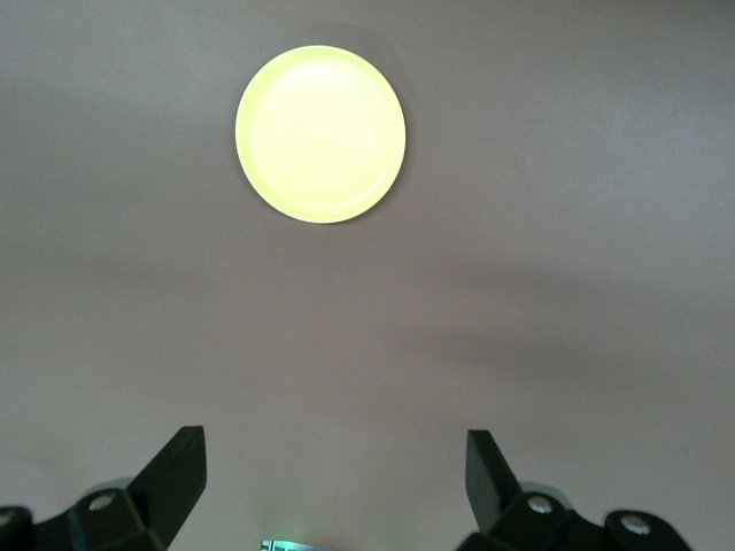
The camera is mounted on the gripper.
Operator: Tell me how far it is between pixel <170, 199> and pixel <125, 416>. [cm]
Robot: 31.0
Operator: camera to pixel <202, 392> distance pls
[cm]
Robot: 58.9
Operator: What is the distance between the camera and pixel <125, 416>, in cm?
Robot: 60.2
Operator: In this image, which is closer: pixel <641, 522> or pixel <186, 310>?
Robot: pixel <641, 522>
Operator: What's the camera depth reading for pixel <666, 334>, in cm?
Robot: 54.8
